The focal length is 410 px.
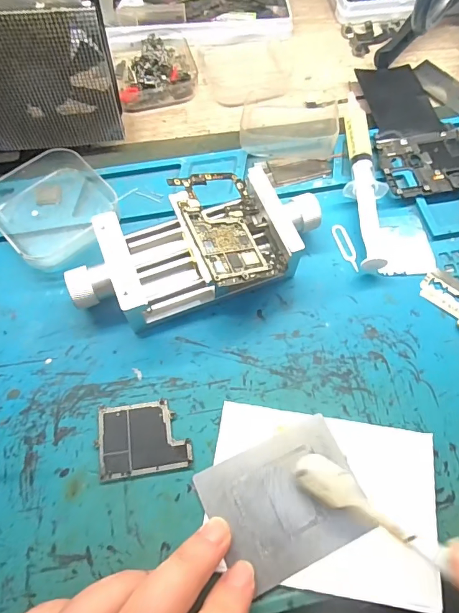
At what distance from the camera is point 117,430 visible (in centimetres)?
20.0

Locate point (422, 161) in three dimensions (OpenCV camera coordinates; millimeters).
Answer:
(125, -93, 266)

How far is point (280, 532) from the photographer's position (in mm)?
185

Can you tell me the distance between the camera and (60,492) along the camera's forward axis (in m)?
0.190

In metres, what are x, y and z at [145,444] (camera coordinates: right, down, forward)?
(-0.041, 0.066, 0.198)

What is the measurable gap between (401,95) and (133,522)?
1.036 ft

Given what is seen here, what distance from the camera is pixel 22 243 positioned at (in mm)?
233

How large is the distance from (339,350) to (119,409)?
0.387ft

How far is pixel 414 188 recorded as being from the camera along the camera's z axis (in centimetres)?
25.6

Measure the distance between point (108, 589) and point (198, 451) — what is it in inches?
2.53

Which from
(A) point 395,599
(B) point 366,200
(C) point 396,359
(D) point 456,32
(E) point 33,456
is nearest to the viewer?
(A) point 395,599

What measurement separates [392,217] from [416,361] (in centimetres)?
9.2

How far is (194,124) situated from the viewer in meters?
0.289

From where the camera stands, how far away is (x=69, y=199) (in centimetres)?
24.9

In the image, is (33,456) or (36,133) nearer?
(33,456)

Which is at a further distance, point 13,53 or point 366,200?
point 366,200

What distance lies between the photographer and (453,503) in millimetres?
192

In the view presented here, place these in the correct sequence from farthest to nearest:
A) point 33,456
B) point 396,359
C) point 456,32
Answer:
point 456,32 → point 396,359 → point 33,456

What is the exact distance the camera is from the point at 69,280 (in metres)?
0.204

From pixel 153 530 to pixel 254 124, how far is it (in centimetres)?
25.1

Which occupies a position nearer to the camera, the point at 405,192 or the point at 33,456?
the point at 33,456

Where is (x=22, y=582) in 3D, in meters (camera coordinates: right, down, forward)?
(-0.088, 0.118, 0.176)

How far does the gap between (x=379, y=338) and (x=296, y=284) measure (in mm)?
54
